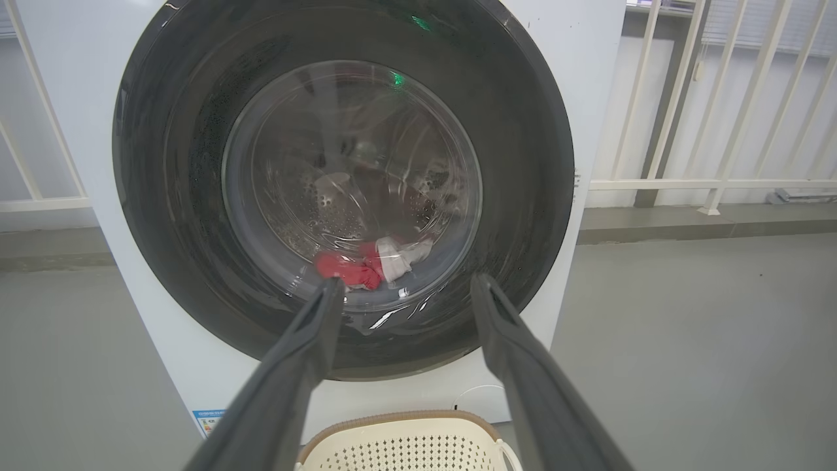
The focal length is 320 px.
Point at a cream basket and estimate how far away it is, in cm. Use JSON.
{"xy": [405, 445], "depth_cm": 50.6}
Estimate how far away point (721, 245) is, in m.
1.366
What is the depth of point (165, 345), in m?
0.428
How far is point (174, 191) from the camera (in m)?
0.325
